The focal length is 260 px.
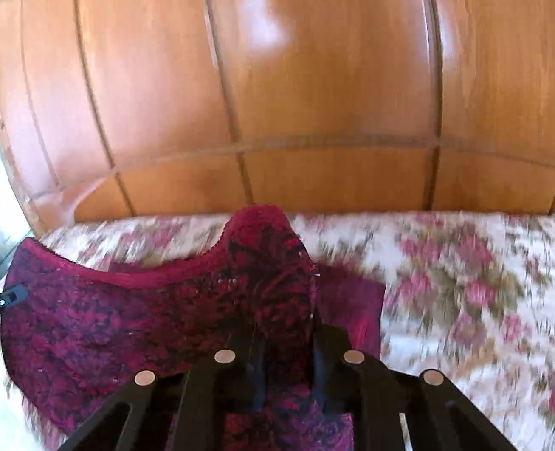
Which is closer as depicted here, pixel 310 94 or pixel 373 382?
pixel 373 382

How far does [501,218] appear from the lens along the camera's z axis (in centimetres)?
38.7

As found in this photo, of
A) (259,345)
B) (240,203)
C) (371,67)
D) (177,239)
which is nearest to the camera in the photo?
(259,345)

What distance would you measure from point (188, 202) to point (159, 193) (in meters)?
0.092

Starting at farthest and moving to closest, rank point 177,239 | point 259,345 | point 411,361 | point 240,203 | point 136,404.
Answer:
point 240,203 > point 177,239 > point 411,361 > point 259,345 > point 136,404

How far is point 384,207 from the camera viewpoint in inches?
20.29

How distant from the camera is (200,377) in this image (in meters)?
0.065

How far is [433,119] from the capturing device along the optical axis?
39.0 centimetres

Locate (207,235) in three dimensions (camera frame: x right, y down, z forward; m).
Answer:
(-0.130, 0.018, 0.472)

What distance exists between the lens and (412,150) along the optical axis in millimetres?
436

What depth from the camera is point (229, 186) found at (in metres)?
0.576

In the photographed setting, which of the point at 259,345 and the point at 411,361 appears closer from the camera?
the point at 259,345

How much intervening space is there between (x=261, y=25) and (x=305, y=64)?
11.4cm

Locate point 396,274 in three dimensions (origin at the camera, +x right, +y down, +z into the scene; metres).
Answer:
(0.166, 0.067, 0.333)

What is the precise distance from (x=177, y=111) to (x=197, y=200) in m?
0.223

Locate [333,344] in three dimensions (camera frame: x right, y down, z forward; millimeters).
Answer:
(20, 42, 84)

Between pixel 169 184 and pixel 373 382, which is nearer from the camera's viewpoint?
pixel 373 382

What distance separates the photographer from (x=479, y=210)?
0.452 m

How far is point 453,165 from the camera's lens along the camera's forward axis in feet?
1.389

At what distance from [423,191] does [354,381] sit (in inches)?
19.85

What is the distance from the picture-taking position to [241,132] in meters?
0.502

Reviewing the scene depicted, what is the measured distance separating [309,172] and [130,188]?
0.498 meters

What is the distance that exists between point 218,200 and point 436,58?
0.555 metres
